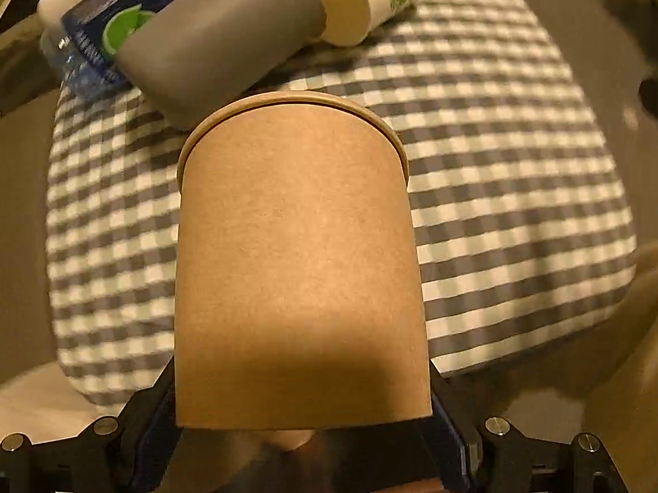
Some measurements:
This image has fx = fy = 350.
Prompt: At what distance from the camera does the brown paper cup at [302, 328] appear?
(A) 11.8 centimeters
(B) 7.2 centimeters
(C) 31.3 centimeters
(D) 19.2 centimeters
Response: B

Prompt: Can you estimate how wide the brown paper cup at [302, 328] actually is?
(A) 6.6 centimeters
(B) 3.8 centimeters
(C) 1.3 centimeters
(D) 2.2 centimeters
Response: A

